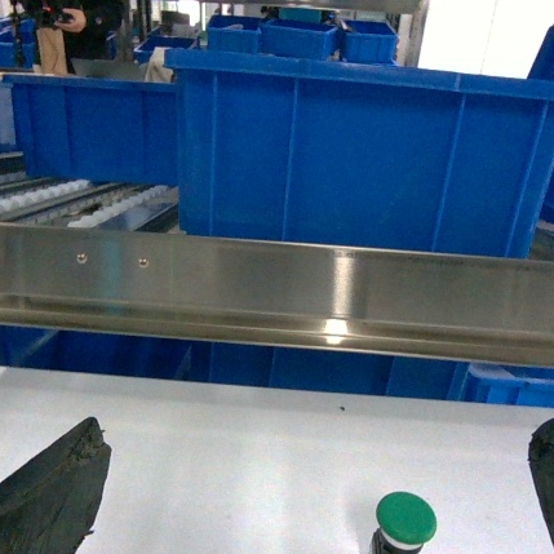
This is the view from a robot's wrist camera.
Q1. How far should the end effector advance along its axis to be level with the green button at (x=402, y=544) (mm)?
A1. approximately 130 mm

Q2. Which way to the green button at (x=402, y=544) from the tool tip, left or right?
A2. right

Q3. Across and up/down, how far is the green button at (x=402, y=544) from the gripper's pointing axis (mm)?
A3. right: 70 mm and down: 212 mm

